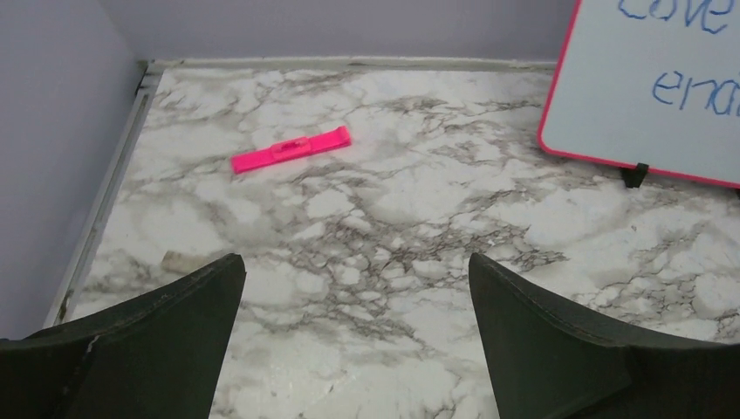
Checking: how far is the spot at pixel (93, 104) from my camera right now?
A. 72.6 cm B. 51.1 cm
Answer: B. 51.1 cm
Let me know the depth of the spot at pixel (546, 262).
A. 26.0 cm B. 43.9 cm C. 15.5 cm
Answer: B. 43.9 cm
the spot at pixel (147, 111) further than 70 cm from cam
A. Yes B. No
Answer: B. No
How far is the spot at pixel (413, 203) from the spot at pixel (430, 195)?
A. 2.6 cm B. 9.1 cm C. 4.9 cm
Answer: A. 2.6 cm
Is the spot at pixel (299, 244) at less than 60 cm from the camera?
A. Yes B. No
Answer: A. Yes
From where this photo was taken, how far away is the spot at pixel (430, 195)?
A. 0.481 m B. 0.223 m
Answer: A. 0.481 m
